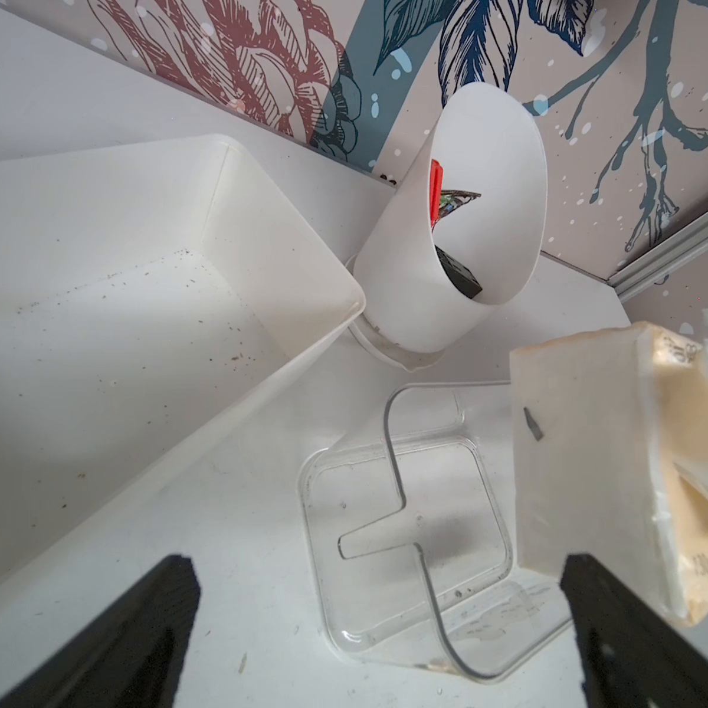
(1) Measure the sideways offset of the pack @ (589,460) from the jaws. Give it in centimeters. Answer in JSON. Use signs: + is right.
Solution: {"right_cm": 7.3}
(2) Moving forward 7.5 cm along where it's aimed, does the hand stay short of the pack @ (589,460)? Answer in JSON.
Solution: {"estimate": false}
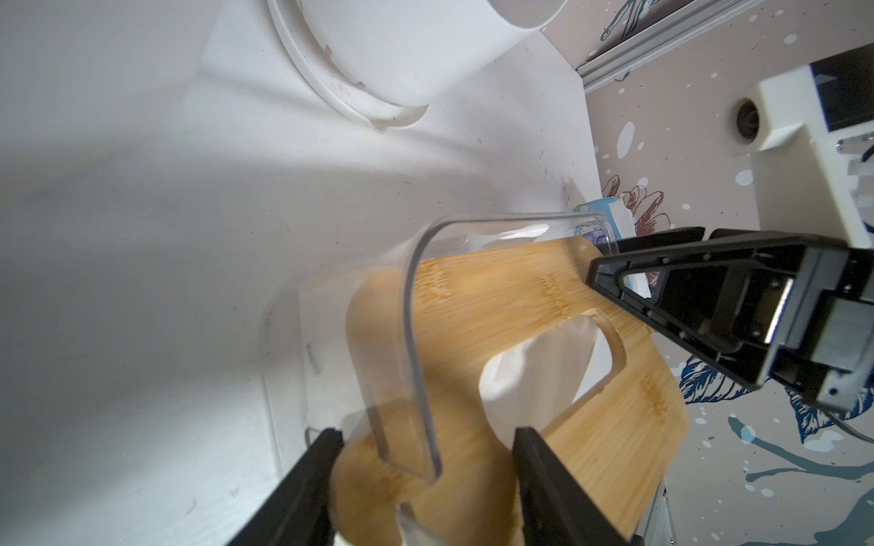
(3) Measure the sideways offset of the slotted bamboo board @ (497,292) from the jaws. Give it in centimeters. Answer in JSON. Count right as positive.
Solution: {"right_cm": 2.5}
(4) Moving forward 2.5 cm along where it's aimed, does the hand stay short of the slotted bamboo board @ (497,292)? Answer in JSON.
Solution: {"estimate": true}
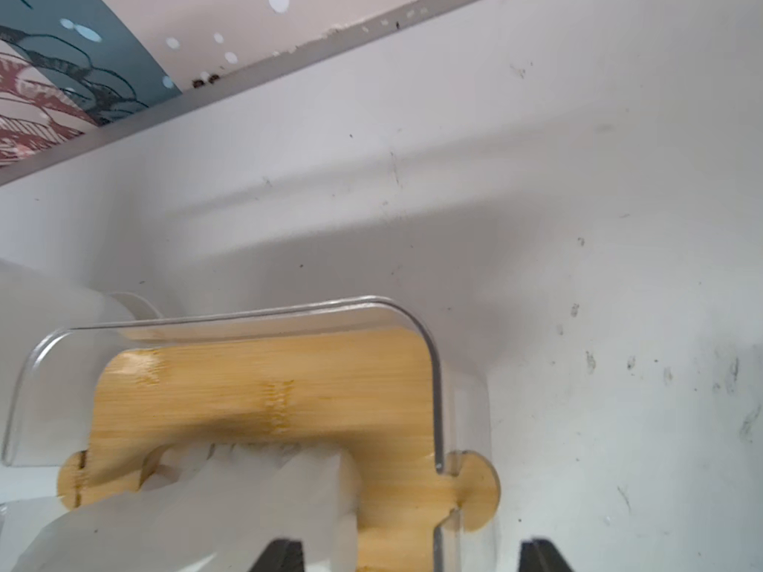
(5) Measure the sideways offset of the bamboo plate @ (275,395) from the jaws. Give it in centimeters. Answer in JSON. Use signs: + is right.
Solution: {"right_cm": -5.3}
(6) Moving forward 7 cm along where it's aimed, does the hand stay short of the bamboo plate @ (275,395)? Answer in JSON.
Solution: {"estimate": true}
